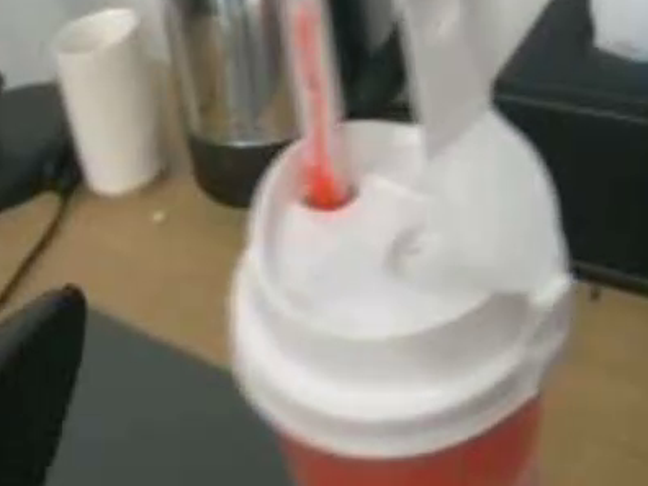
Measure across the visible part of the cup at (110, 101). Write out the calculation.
True span ≈ 6.8 cm
Edges: (66, 113), (153, 91)
Span in the image = √((153 − 66)² + (113 − 91)²) = 90 px
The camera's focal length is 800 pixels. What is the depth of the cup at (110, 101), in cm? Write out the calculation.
Depth = focal length × true span / span in the image = 800 × 6.8 / 90 = 60.4 cm
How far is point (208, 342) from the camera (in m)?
0.506
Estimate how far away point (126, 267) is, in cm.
57.7
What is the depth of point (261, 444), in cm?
43.9
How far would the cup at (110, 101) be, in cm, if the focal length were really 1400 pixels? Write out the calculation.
Depth = focal length × true span / span in the image = 1400 × 6.8 / 90 = 105.8 cm
